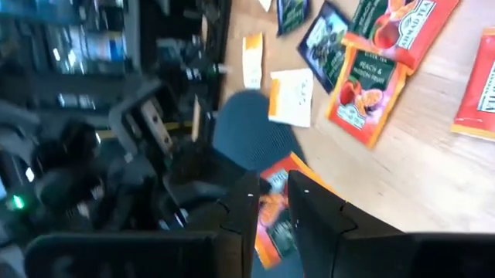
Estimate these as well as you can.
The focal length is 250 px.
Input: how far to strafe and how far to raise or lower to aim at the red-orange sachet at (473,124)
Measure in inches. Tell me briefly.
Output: Translate 5.2 inches right and 0.5 inches up.
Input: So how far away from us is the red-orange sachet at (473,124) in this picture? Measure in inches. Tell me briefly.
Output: 6.2 inches, roughly.
